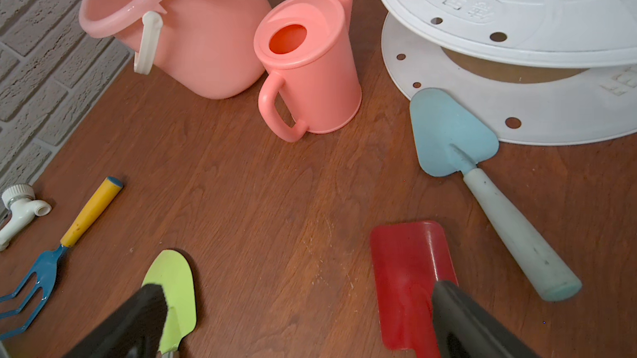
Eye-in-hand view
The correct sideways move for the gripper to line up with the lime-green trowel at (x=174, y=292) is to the left.
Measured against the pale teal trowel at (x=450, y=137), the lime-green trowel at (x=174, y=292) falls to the left in the image.
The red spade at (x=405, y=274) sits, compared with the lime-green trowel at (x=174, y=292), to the right in the photo.
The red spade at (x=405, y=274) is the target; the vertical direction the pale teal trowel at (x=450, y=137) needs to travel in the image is down.
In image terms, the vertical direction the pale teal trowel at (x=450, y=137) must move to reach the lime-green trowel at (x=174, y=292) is down.
